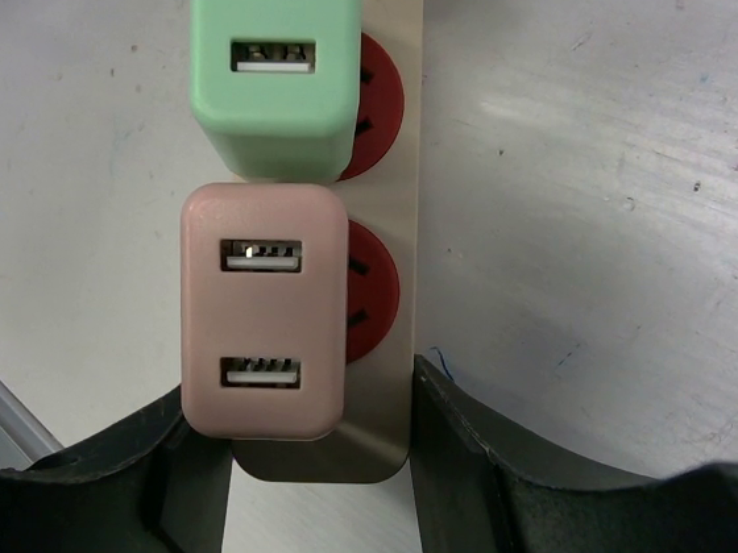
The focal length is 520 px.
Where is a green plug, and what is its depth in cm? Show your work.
Position in the image: (273, 42)
Opposite edges: (191, 81), (359, 81)
Size in pixels = 359 - 191 = 168 px
True size ≈ 2.6 cm
Depth = focal length * true size / size in pixels = 520 * 2.6 / 168 = 8.0 cm
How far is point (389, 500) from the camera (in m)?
0.167
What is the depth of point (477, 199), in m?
0.146
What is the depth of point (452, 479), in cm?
9.6
